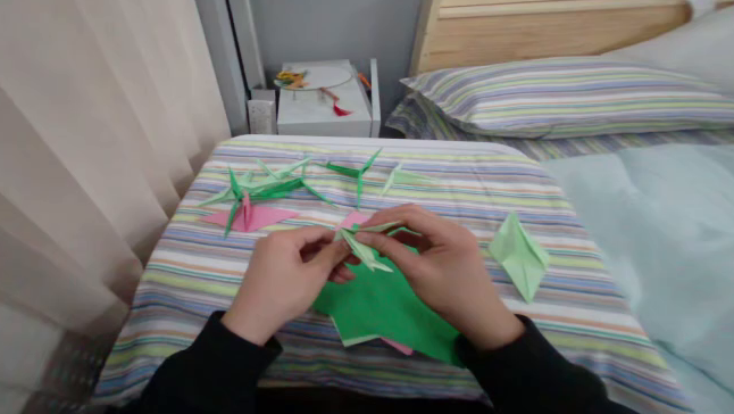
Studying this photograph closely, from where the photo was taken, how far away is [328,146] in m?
0.602

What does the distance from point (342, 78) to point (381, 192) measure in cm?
70.7

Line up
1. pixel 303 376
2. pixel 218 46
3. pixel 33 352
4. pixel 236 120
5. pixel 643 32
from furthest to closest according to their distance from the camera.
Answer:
1. pixel 643 32
2. pixel 236 120
3. pixel 218 46
4. pixel 303 376
5. pixel 33 352

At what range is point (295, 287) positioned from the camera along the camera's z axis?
0.980ft

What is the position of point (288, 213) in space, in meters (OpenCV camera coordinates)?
(-0.101, 0.013, 0.473)

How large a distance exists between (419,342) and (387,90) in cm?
123.1

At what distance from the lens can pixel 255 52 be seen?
864mm

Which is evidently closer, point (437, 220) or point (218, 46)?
point (437, 220)

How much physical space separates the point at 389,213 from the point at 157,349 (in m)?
0.325

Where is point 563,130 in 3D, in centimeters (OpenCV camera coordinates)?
(44.7, -24.3, 94.4)

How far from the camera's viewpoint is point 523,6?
1058 millimetres

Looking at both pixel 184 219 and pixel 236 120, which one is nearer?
pixel 184 219

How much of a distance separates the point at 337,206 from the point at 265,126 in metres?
0.611

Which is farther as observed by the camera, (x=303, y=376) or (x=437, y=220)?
(x=303, y=376)

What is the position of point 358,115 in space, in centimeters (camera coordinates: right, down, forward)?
(-1.5, -29.8, 88.0)

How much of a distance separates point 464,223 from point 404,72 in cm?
105.3

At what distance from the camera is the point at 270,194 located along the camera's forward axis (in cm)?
48.6

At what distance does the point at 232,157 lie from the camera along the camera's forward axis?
543mm

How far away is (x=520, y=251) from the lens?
46.3cm

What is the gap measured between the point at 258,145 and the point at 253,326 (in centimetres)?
38.5

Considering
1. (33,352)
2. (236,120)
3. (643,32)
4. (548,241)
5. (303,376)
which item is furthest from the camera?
(643,32)

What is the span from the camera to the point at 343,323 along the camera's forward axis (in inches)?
15.24

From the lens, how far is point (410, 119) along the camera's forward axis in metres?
1.309
